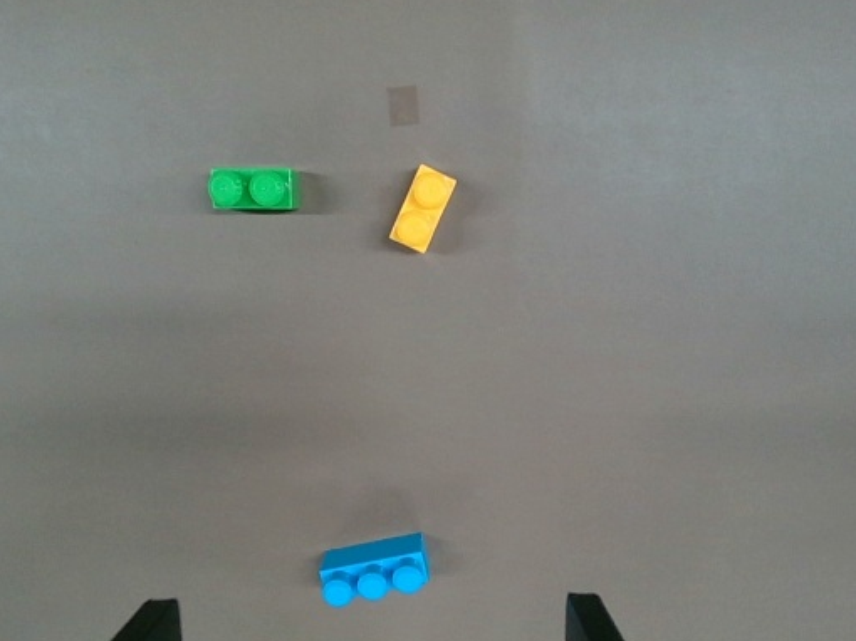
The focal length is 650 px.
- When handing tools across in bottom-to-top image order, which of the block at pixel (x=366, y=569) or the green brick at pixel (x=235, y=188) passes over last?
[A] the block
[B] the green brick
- B
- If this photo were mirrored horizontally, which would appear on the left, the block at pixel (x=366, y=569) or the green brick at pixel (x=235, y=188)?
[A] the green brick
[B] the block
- B
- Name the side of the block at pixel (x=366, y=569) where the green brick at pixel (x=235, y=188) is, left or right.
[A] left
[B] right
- A
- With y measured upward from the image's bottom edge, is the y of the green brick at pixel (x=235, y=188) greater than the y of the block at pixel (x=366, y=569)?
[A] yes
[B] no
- A
